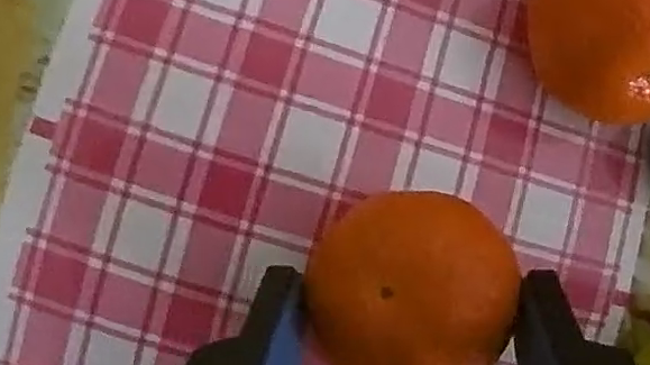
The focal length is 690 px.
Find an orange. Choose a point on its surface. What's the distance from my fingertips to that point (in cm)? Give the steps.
Where the fingertips would meet: at (402, 284), depth ≈ 13.1 cm
Orange: at (413, 279), depth ≈ 10.5 cm
Ahead = object depth - fingertip depth = 10.5 - 13.1 = -2.6 cm
Right of the fingertips ≈ 0.2 cm
Down from the fingertips ≈ -0.8 cm
Distance = √(ahead² + right² + down²) = √((-2.6)² + 0.2² + (-0.8)²) = 2.7 cm
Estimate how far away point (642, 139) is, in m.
0.154
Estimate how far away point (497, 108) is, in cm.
14.5
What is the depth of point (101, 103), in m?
0.122
